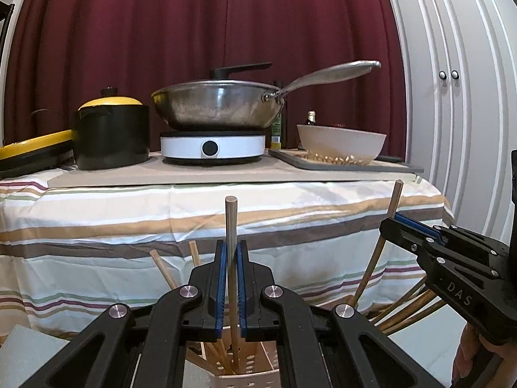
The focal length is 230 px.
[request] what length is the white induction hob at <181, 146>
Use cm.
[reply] 23.1
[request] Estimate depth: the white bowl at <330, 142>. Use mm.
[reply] 443
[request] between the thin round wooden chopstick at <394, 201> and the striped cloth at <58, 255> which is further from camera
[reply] striped cloth
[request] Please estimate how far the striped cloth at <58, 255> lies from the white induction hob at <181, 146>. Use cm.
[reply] 33.3
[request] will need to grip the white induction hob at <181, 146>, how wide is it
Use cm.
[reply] 6.8
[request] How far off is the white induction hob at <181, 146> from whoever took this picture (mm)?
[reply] 450
